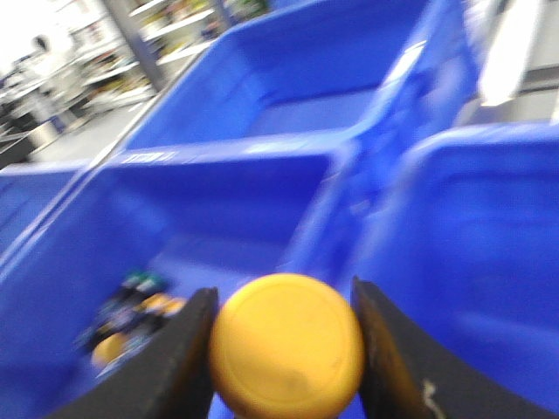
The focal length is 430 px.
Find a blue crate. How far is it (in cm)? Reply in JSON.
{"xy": [368, 70], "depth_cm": 68.0}
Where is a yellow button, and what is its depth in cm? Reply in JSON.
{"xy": [286, 344], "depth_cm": 10.0}
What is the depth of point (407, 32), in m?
0.602
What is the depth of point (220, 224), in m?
0.587
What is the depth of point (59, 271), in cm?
57.0
